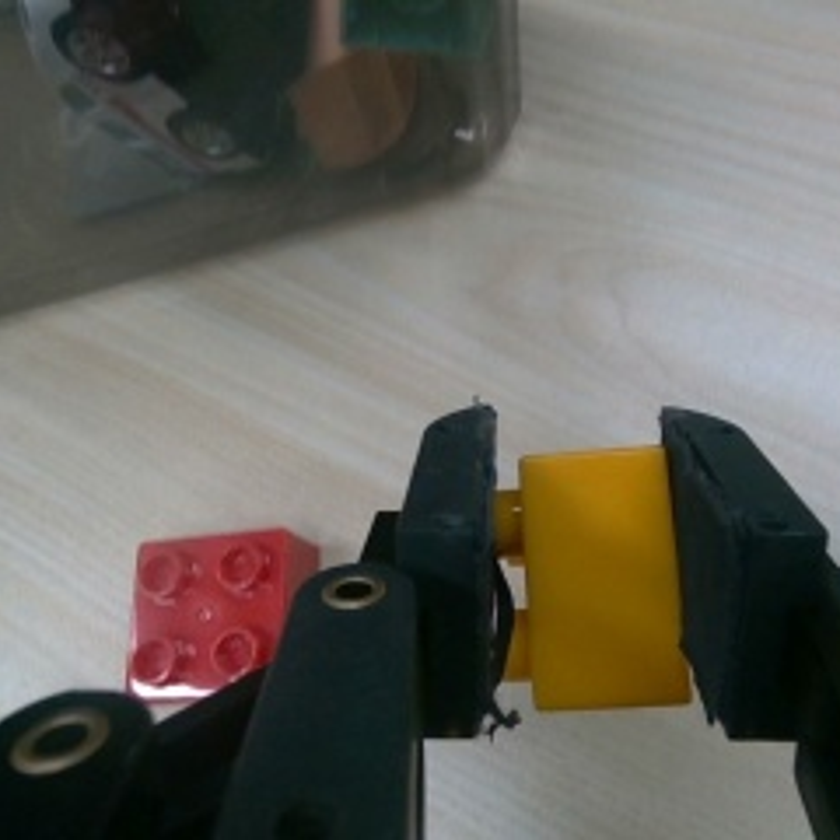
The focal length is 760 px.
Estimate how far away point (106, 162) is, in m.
0.212
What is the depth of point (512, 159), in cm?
19.9
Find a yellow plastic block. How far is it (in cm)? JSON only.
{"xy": [593, 495], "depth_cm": 9.4}
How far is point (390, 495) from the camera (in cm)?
17.1
